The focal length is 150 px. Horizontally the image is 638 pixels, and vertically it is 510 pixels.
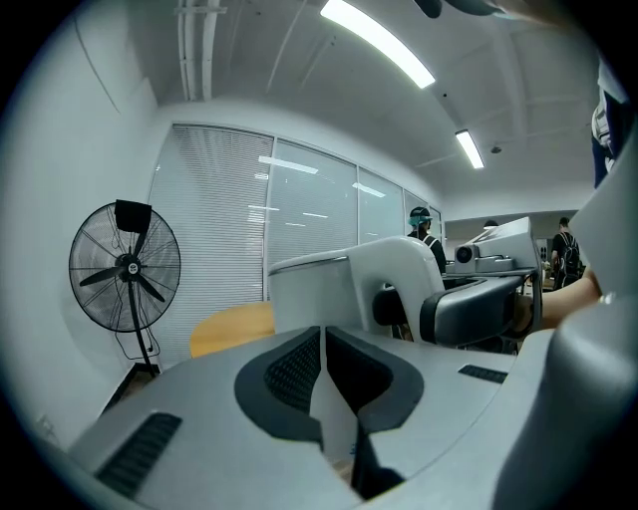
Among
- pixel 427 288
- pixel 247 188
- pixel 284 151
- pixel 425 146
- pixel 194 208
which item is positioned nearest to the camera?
pixel 427 288

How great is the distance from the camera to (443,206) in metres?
3.29

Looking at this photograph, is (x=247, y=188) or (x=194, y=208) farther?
(x=247, y=188)

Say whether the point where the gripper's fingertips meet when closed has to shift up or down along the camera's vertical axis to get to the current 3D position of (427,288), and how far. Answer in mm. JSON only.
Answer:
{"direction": "up", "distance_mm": 35}

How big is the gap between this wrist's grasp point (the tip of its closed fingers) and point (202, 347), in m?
0.71

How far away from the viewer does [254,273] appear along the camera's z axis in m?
1.23

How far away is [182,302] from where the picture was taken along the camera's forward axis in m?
0.93

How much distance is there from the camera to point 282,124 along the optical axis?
1.32m

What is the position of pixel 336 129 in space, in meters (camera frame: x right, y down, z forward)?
(0.222, -1.662, 1.654)

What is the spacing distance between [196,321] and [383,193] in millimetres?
2648

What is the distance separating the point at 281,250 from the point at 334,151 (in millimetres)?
1369

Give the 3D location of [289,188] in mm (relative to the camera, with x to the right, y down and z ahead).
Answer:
(-292, -642, 1374)

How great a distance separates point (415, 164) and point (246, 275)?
3.65 meters

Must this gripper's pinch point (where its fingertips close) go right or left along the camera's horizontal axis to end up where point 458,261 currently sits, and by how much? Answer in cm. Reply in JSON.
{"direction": "right", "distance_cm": 14.3}

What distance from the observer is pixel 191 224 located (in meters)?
0.98

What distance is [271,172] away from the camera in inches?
50.60

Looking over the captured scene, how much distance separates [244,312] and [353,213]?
1.52 m

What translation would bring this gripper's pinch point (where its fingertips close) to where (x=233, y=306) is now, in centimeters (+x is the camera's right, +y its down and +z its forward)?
(-73.4, 38.4, 102.5)

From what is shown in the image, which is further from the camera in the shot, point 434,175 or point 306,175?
point 434,175

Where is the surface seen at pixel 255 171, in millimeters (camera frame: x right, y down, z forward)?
(-585, -762, 1215)

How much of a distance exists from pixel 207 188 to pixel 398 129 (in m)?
3.09

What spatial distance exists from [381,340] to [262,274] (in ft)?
4.29

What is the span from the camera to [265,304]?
115.4 cm

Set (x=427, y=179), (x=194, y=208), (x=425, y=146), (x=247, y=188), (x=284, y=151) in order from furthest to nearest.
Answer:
(x=427, y=179), (x=425, y=146), (x=284, y=151), (x=247, y=188), (x=194, y=208)

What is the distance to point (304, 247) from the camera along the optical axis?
1.45m

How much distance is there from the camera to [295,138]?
54.37 inches

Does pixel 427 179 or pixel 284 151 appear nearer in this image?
pixel 284 151
